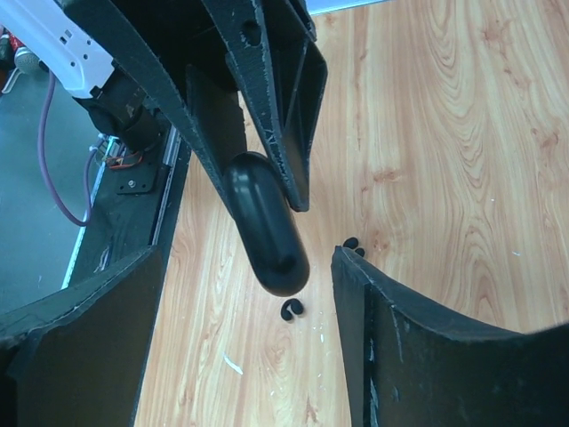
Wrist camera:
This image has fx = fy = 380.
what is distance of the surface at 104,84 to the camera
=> It's roughly 46.9 centimetres from the lens.
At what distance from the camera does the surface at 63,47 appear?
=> Close to 41.9 centimetres.
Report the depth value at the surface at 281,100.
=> Maybe 17.3 centimetres.
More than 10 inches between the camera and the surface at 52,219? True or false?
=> True
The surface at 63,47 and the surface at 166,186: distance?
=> Around 22.6 centimetres.
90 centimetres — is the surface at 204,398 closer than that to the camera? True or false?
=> True
